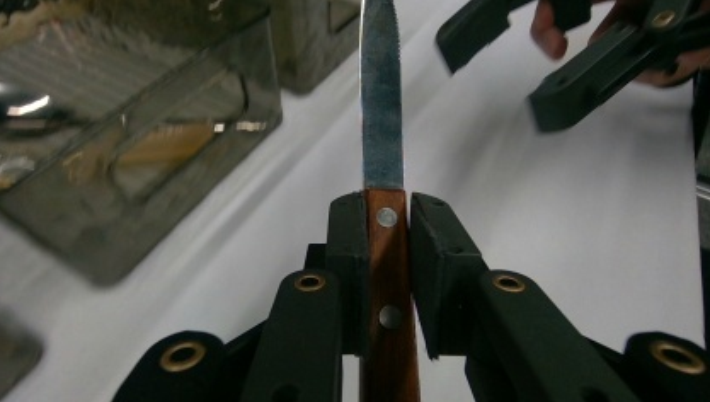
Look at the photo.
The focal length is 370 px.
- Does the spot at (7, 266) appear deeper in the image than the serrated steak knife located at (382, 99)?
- yes
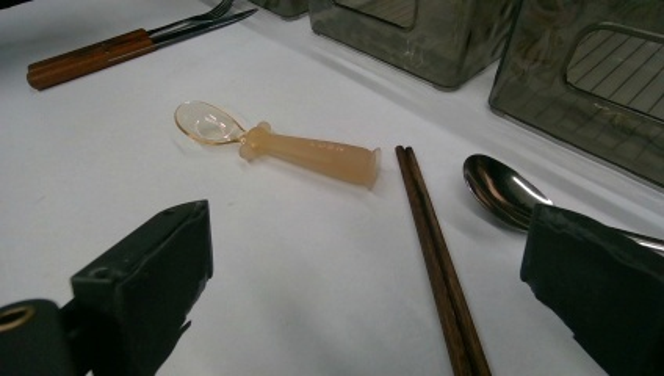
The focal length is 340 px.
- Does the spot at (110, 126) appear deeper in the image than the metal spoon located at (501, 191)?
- yes
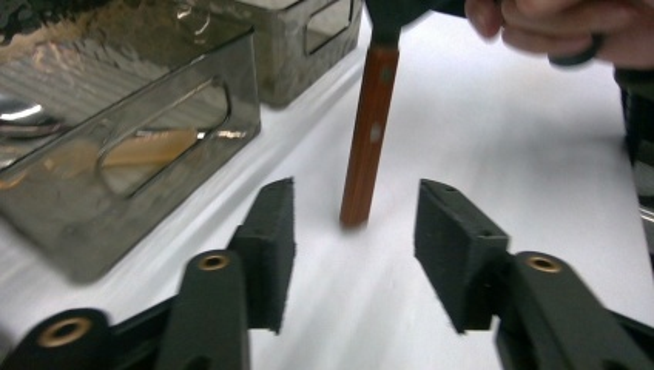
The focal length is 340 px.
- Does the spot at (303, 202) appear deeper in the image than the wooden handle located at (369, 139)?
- yes
